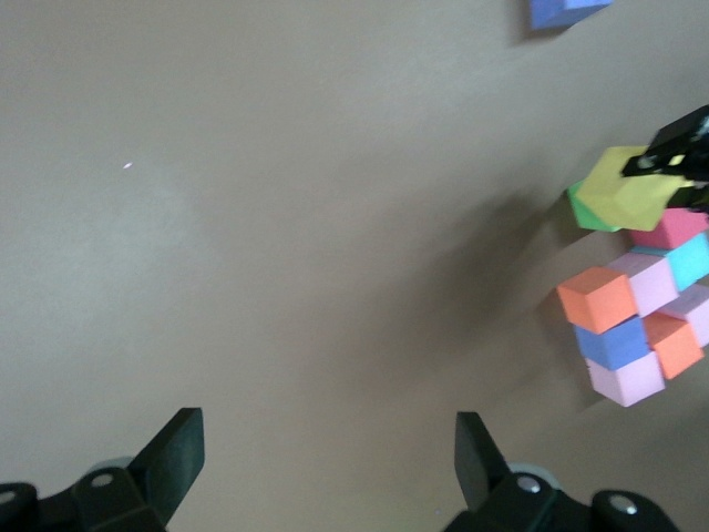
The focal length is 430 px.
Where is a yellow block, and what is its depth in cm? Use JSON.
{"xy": [626, 202], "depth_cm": 45.0}
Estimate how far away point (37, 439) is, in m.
0.501
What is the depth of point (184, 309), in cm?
50.7
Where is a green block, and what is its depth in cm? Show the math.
Location: (587, 221)
Endpoints: (569, 189), (603, 231)
Apparent size = √((603 - 569)² + (231 - 189)²) = 54 px
Actual size ≈ 7.0 cm
Distance from the camera = focal length · actual size / apparent size = 430 · 7.0 / 54 = 55.7 cm
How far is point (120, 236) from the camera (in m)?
0.481
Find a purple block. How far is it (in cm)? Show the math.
Location: (650, 276)
Endpoints: (631, 253), (664, 304)
Apparent size = √((664 - 631)² + (304 - 253)²) = 61 px
Actual size ≈ 7.8 cm
Distance from the camera = focal length · actual size / apparent size = 430 · 7.8 / 61 = 55.0 cm
